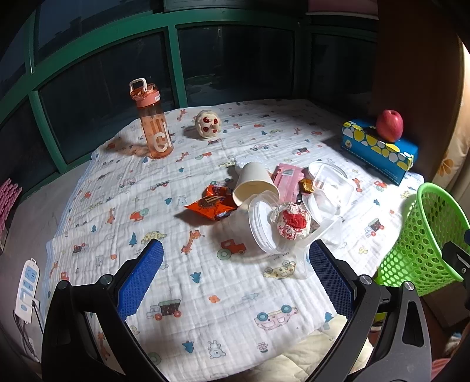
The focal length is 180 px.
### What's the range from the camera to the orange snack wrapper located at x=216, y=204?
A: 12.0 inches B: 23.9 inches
A

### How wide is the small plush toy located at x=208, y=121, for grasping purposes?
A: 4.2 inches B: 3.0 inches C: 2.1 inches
B

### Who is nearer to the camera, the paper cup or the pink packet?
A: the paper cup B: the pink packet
A

